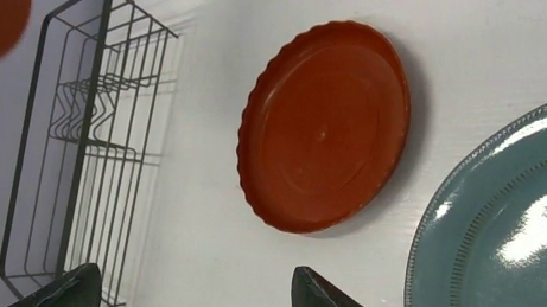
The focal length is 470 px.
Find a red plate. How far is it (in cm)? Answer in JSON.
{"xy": [326, 113], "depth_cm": 38.4}
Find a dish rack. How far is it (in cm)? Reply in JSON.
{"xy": [84, 157], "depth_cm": 79.7}
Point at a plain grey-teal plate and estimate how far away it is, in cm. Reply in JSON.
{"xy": [493, 283], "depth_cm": 26.7}
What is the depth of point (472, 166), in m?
0.27
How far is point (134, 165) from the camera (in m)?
0.65
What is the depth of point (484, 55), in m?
0.29
